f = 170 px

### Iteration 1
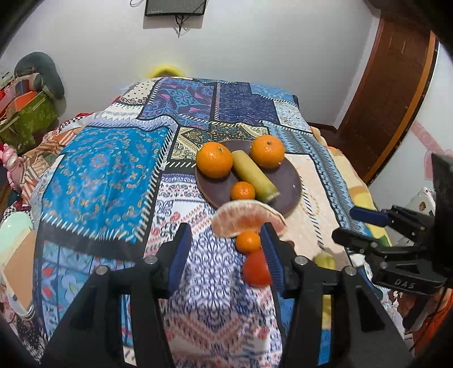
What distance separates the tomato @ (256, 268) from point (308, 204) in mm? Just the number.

188

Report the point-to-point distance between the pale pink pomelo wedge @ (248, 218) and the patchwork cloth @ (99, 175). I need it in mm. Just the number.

241


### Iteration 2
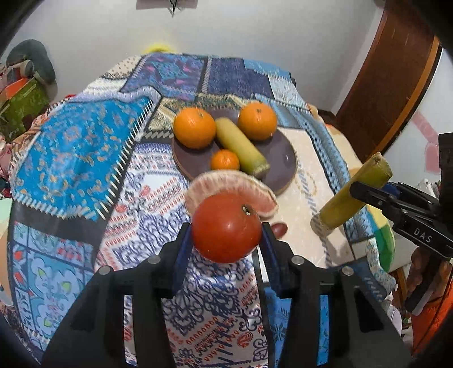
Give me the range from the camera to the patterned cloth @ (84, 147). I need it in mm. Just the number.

187

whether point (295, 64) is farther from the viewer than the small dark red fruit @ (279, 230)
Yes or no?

Yes.

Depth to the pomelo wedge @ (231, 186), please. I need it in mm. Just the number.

182

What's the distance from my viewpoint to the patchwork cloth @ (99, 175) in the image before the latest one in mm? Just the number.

226

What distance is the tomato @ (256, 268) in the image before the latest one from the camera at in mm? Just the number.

175


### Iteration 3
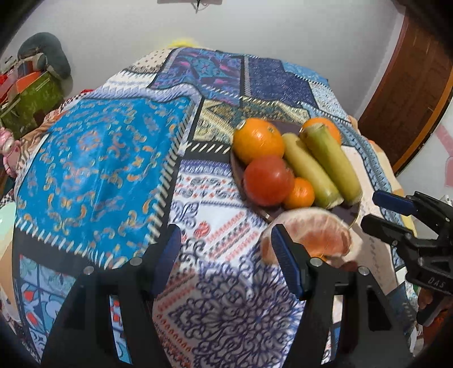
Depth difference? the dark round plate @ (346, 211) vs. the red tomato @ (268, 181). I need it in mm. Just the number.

41

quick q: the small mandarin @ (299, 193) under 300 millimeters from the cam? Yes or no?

Yes.


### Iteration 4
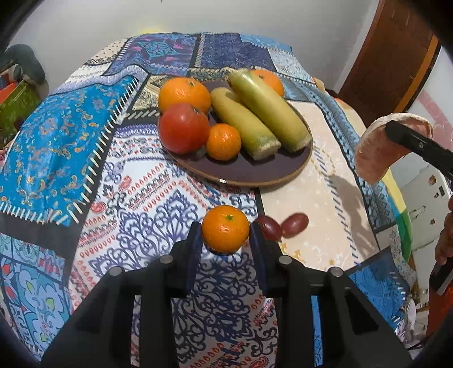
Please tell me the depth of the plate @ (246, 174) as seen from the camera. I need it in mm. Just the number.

171

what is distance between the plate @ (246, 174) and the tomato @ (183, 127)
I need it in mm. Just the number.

75

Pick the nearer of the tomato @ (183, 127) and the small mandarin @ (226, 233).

small mandarin

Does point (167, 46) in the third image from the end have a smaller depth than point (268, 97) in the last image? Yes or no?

No.

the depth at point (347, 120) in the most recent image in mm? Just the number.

294


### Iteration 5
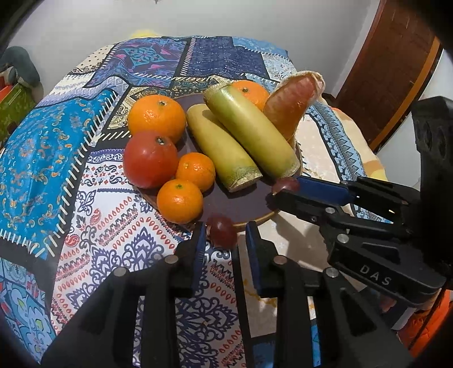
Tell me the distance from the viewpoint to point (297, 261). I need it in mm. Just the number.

139

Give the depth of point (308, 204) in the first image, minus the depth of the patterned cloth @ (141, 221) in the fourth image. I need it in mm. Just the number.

170

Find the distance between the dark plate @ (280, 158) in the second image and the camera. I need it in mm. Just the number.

272


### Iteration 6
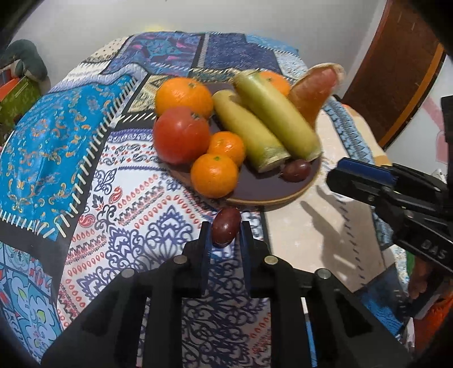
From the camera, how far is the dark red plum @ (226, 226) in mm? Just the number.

114

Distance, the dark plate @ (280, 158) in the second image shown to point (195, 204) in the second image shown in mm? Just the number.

162

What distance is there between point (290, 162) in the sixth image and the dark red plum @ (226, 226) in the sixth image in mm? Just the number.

92

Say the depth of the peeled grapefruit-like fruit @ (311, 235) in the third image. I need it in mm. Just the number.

133

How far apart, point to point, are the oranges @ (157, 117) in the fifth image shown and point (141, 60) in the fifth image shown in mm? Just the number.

283

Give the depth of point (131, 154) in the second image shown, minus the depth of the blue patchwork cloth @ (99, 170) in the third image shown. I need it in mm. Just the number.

73

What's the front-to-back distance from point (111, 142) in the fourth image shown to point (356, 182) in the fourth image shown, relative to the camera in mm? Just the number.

37

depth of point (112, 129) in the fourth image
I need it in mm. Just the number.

177

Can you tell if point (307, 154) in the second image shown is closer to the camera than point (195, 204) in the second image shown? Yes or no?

No.

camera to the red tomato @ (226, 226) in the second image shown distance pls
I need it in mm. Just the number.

95

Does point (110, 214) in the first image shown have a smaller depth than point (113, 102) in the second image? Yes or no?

Yes.

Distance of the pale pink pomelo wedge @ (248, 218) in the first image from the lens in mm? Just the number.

223

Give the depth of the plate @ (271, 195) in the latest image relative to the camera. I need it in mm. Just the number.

146

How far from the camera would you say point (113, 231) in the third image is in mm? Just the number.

122

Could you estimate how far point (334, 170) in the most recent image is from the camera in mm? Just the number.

107

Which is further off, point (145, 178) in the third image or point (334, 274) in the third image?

point (145, 178) in the third image

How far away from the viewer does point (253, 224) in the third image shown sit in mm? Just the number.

166

